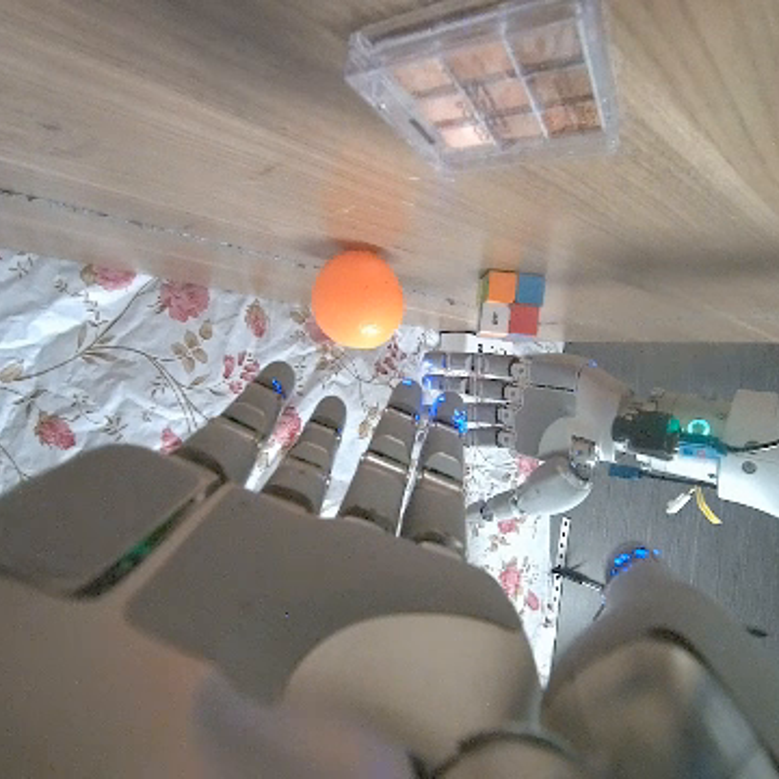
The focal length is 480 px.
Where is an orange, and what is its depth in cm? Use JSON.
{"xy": [358, 293], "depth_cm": 37.6}
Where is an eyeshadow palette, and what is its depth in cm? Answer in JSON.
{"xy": [483, 76], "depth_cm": 15.1}
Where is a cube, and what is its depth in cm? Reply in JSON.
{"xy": [520, 312], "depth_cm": 41.7}
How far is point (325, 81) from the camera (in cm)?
17.0
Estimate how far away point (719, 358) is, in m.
1.70
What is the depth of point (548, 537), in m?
1.16
